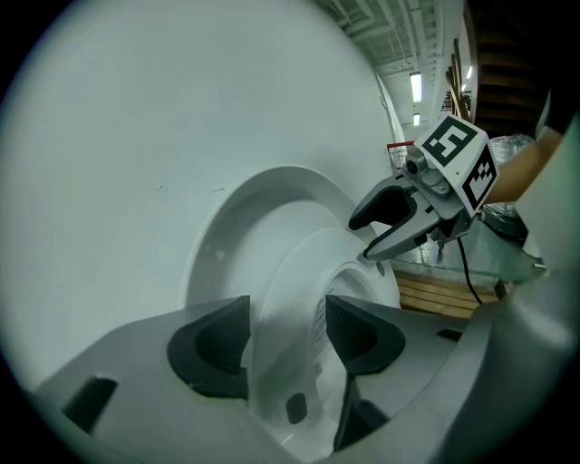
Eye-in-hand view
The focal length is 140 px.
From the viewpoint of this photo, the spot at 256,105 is 16.3 centimetres away.
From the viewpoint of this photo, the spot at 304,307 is 11.3 centimetres away.
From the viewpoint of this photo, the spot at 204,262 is 9.4 centimetres away.
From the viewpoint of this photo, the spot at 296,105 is 22.0 centimetres away.
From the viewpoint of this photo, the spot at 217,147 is 13.1 centimetres away.
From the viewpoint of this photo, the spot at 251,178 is 11.3 centimetres away.
